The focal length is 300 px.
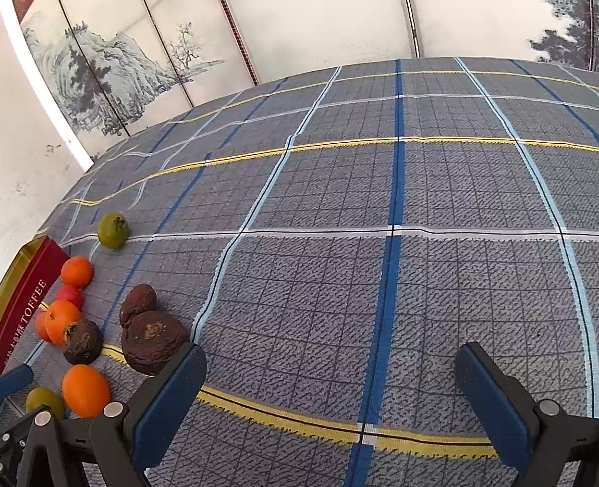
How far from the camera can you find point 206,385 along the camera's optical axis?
0.441ft

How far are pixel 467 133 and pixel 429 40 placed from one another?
0.619m

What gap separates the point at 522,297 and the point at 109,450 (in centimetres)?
16.4

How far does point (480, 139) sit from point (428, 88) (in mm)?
144

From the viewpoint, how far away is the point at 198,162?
1.100 ft

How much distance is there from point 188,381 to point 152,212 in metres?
0.244

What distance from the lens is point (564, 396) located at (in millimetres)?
70

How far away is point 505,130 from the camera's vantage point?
7.89 inches

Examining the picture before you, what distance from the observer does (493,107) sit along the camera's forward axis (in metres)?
0.233

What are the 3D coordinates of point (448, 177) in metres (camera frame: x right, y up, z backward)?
(0.100, 0.047, -0.180)

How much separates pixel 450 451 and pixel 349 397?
48 mm

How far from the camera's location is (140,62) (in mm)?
1019

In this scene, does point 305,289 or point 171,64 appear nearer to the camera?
point 305,289

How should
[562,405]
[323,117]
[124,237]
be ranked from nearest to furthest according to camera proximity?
[562,405] → [124,237] → [323,117]

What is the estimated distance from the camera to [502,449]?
5.2 centimetres

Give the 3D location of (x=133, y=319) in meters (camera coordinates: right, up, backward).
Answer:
(-0.098, -0.042, -0.149)

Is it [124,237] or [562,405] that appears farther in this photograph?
[124,237]

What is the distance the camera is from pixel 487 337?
0.104 m

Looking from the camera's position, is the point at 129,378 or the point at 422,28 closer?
the point at 129,378

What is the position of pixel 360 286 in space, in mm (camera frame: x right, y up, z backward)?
(30, -22, -146)

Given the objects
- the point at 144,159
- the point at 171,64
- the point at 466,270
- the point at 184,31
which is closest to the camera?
the point at 466,270

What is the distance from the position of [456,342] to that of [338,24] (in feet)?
2.739

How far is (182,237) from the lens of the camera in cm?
23.4
